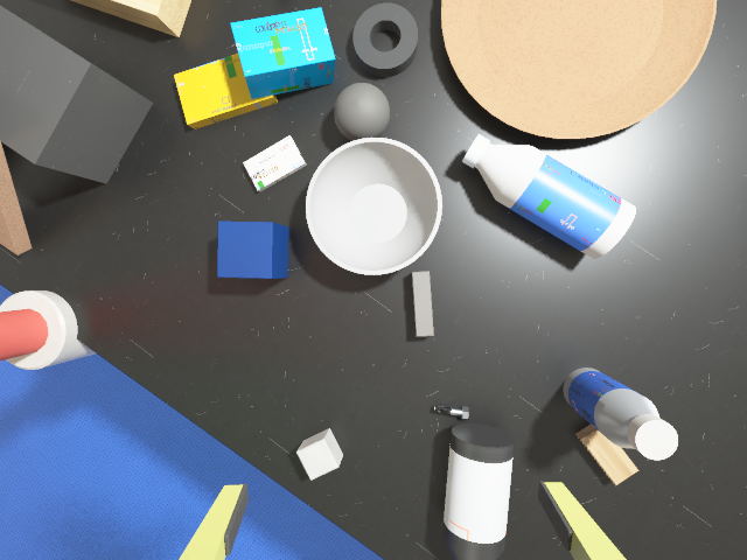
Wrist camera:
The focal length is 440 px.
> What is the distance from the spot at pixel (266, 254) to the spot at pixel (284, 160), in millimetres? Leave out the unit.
112
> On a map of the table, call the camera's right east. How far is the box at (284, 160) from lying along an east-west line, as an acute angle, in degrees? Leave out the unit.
28
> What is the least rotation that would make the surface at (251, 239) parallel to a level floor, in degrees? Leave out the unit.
0
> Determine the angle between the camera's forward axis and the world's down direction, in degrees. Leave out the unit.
6
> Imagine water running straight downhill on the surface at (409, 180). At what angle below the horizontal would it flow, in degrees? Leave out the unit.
54
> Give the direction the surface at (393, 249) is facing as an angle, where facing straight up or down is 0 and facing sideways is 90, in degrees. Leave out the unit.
52
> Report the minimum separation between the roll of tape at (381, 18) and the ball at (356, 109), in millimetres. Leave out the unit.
23
